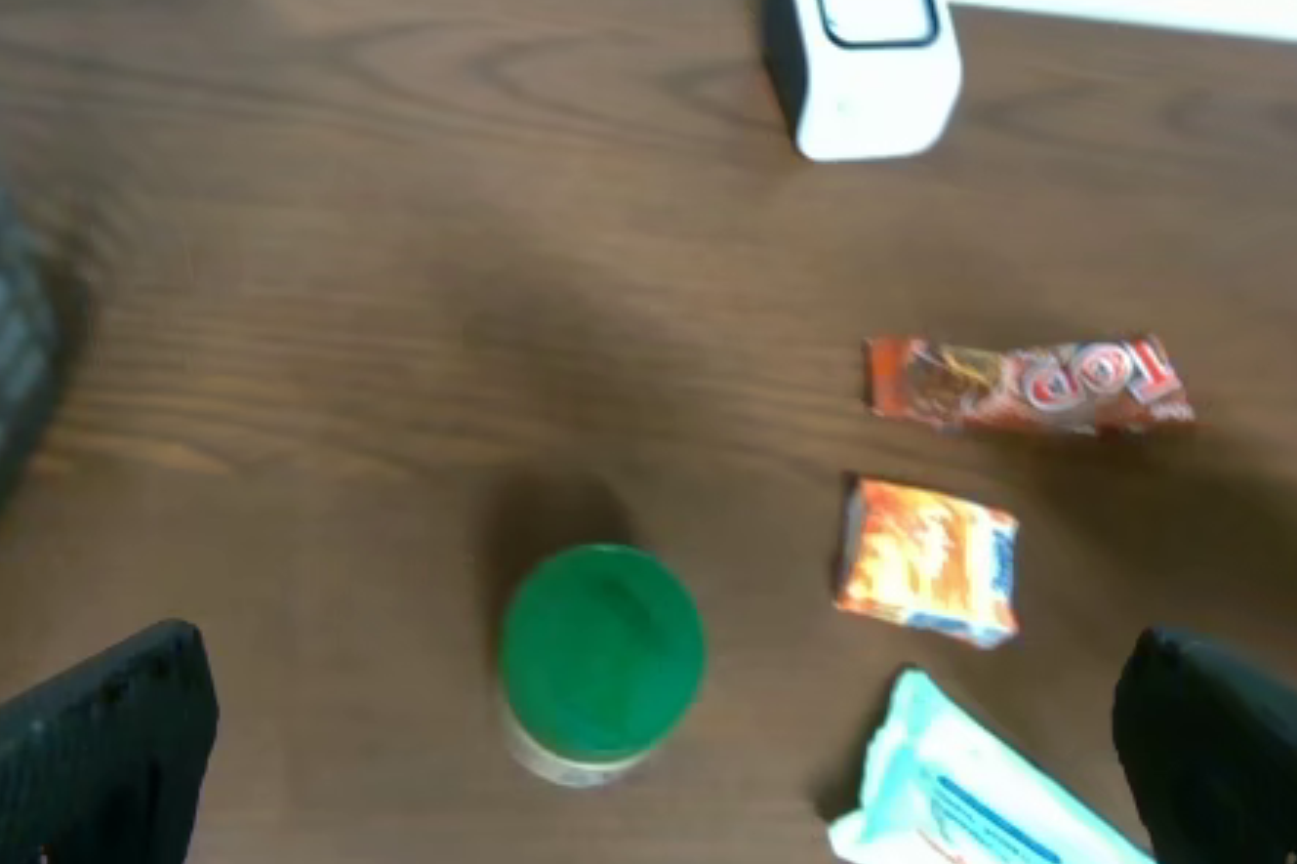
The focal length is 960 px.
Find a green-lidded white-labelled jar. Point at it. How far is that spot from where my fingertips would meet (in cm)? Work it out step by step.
Where the fingertips would meet: pixel (648, 678), depth ≈ 9.5 cm
Green-lidded white-labelled jar: pixel (601, 631), depth ≈ 30.3 cm
Forward = object depth − fingertip depth = 30.3 − 9.5 = 20.8 cm
Right of the fingertips ≈ -1.7 cm
Down from the fingertips ≈ 5.9 cm
Straight-line distance = √(forward² + right² + down²) = √(20.8² + (-1.7)² + 5.9²) = 21.7 cm
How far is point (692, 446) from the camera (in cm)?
43.2
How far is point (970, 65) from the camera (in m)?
0.601
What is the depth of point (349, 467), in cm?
40.0
